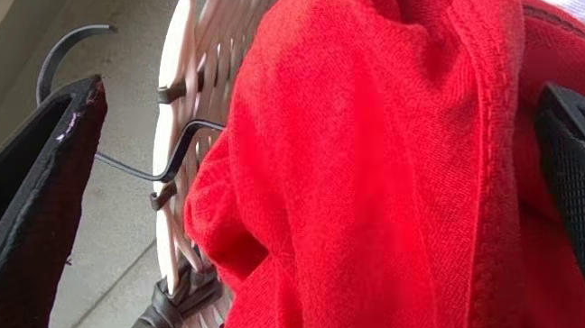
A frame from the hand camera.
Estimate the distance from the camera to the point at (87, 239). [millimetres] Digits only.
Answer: 677
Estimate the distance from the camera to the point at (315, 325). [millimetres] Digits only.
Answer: 116
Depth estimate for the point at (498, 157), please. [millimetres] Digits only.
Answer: 98
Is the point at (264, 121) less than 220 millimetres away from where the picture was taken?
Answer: yes
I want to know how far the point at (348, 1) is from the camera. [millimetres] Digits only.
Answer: 117
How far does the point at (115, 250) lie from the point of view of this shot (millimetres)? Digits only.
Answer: 671
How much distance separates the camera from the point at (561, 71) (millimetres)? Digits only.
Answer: 127
